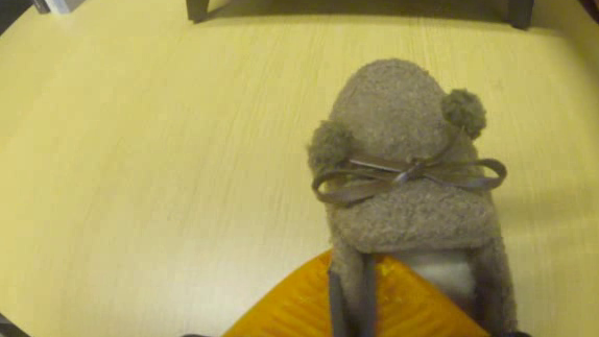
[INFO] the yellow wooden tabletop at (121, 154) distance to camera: 227 millimetres
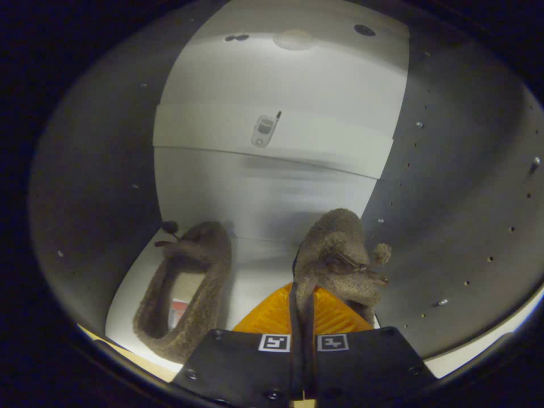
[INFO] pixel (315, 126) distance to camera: 214 millimetres
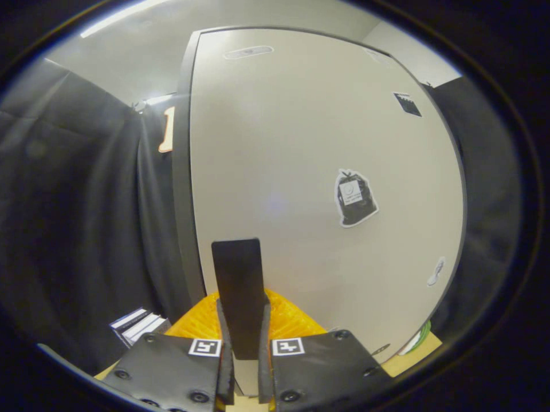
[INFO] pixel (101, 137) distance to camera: 444 millimetres
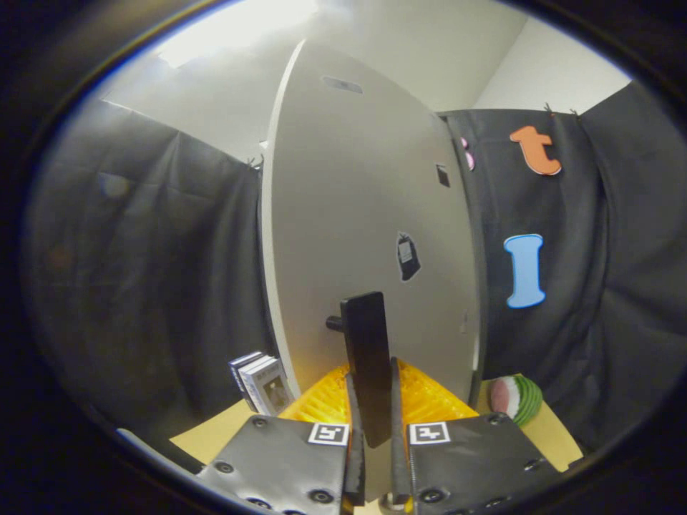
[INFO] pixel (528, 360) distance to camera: 654 millimetres
